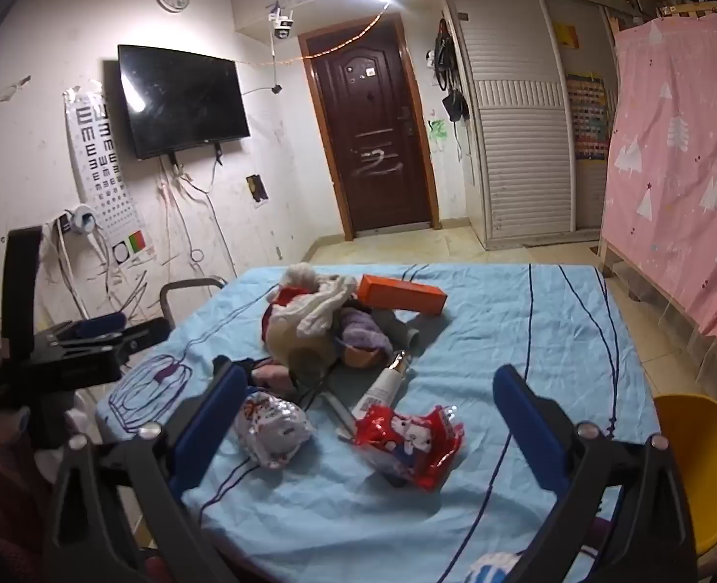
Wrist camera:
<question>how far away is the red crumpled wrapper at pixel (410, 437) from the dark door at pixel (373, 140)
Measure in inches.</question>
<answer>104.7</answer>
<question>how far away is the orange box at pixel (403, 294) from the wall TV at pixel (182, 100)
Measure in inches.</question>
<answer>57.2</answer>
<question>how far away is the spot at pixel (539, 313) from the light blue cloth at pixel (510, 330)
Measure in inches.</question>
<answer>1.6</answer>
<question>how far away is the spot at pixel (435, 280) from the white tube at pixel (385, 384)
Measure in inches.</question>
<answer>7.3</answer>
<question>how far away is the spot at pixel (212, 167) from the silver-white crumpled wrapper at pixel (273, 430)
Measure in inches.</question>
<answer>63.0</answer>
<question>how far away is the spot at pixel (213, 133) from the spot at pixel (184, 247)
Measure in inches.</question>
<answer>24.8</answer>
